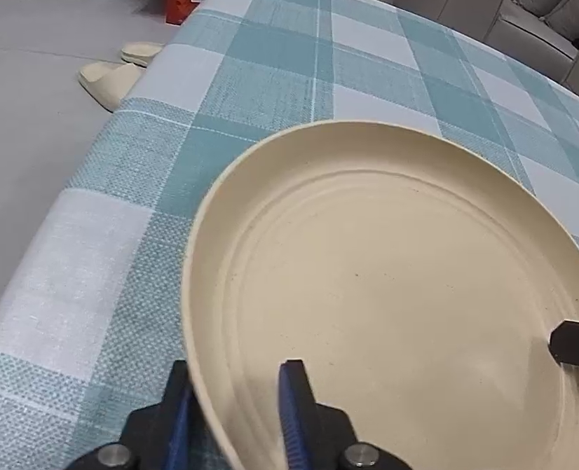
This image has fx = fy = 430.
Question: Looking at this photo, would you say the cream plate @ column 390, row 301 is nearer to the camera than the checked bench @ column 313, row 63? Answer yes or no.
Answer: yes

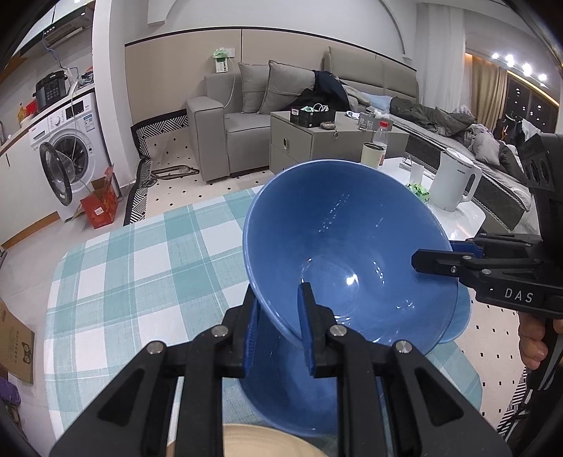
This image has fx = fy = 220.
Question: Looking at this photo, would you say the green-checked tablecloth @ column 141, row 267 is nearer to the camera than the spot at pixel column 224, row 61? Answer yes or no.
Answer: yes

